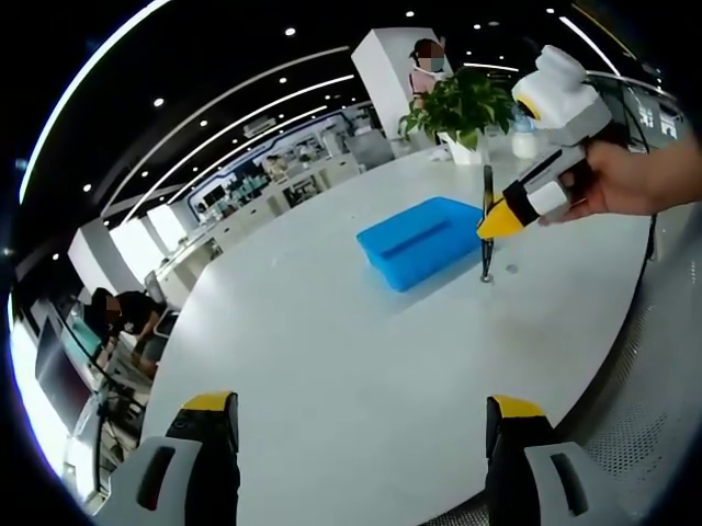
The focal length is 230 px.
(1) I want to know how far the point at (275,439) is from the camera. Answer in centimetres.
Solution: 19.6
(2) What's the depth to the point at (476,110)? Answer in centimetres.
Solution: 46.4
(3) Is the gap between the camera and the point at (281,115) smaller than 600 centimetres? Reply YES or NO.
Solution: YES
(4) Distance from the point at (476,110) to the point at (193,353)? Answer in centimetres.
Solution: 96.1
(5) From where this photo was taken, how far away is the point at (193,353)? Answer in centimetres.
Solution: 39.5
